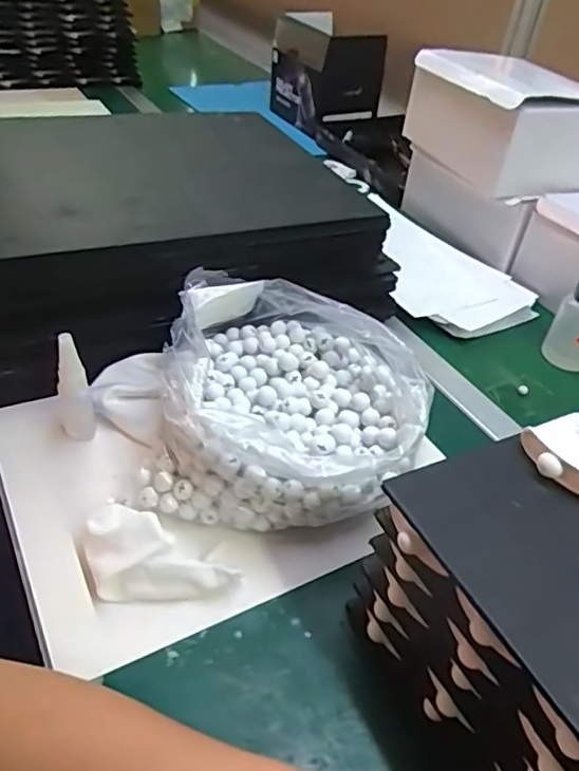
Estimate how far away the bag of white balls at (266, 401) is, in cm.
53.5
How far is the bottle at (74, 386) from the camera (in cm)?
53.1
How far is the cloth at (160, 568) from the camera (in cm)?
45.8
